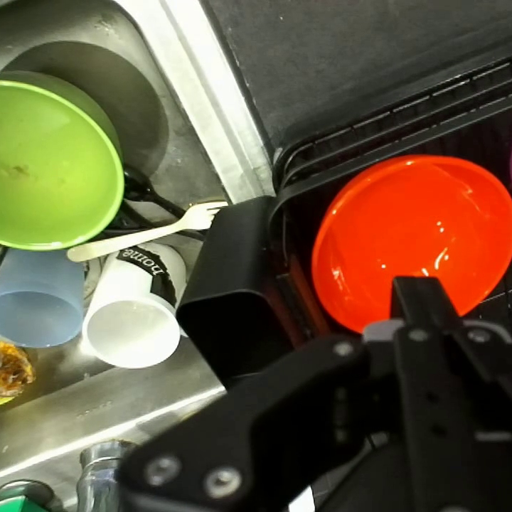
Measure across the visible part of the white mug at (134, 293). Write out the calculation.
Real size ≈ 12.6 cm
Endpoints: (127, 367), (140, 244)
Apparent size = √((140 - 127)² + (367 - 244)²) = 124 px
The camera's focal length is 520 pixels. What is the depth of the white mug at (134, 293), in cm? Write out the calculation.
Depth = focal length · real size / apparent size = 520 · 12.6 / 124 = 52.8 cm
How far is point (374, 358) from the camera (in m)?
0.126
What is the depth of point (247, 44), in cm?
34.6
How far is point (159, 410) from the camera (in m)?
0.538
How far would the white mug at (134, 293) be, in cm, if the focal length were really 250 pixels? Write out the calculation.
Depth = focal length · real size / apparent size = 250 · 12.6 / 124 = 25.4 cm
